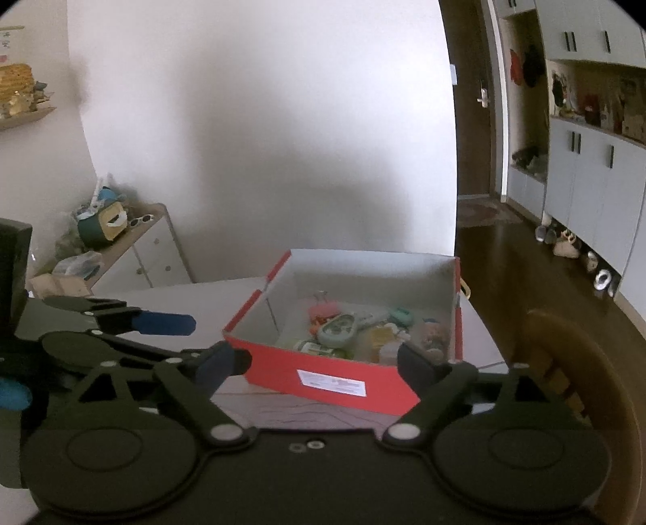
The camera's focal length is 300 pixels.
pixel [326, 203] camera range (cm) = 118.9
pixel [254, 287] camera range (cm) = 61.0
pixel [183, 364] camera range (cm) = 9.6
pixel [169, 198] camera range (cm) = 117.5
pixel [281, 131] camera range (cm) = 103.2
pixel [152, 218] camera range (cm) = 111.6
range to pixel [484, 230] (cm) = 211.4
